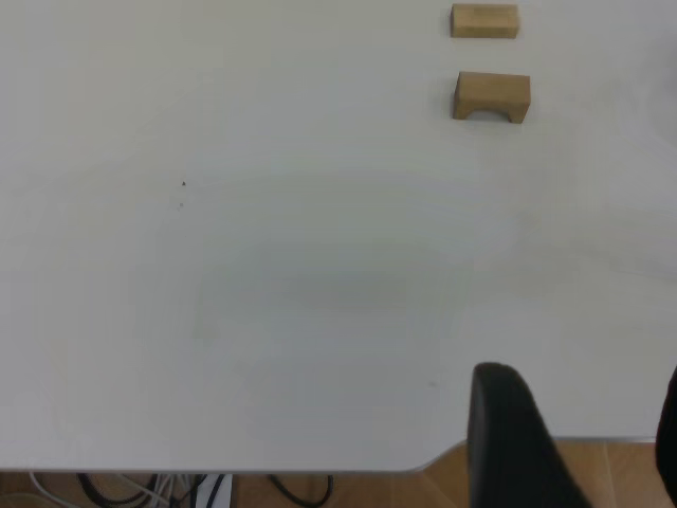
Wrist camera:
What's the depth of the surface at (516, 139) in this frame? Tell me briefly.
0.57 metres.
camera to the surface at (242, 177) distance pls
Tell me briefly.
0.55 metres from the camera.
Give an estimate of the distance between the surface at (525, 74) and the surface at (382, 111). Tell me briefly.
It comes to 0.14 metres.
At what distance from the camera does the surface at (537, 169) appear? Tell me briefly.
Roughly 0.55 metres from the viewpoint.
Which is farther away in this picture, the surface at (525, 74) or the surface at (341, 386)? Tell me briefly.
It would be the surface at (525, 74).
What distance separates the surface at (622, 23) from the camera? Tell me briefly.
Roughly 0.62 metres from the viewpoint.
